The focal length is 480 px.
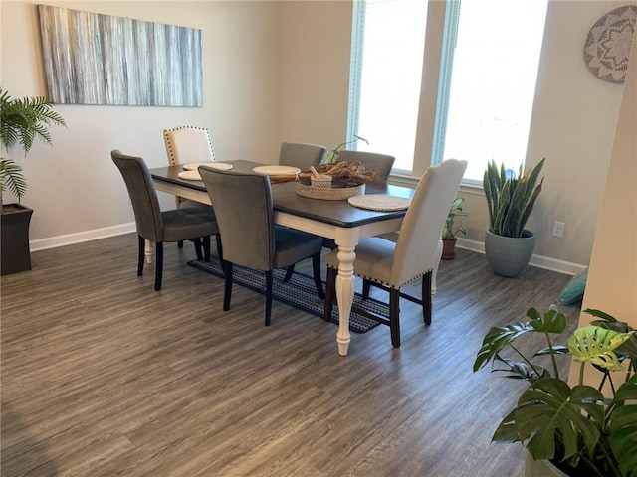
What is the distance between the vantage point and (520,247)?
3539 millimetres

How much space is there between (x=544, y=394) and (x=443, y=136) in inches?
139

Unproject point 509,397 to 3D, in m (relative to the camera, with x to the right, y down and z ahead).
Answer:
(0.87, 0.73, 2.17)

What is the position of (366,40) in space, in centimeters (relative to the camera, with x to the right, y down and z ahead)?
(49, -202, 485)

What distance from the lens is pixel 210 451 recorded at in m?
1.78

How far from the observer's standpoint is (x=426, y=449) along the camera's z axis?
183 centimetres

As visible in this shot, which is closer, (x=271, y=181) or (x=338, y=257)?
(x=338, y=257)

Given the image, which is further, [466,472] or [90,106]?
[90,106]

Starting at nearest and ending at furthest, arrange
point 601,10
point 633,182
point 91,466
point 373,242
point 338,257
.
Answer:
point 633,182 → point 91,466 → point 338,257 → point 373,242 → point 601,10

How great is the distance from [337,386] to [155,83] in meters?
3.40

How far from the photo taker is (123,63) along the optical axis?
409cm

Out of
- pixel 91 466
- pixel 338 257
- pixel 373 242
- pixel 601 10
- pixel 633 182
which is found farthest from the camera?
pixel 601 10

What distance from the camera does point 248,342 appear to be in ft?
8.48

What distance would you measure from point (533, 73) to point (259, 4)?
2943 mm

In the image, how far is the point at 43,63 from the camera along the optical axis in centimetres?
364

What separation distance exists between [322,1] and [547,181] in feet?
9.70

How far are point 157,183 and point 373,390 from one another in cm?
210

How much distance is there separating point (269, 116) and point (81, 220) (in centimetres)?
241

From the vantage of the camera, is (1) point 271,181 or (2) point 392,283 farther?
(1) point 271,181

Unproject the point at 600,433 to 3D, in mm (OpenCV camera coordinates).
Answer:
(731, 507, 1232)

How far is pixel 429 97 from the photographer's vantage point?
14.4 ft

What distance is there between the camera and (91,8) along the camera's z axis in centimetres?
382

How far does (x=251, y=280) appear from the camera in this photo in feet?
11.3
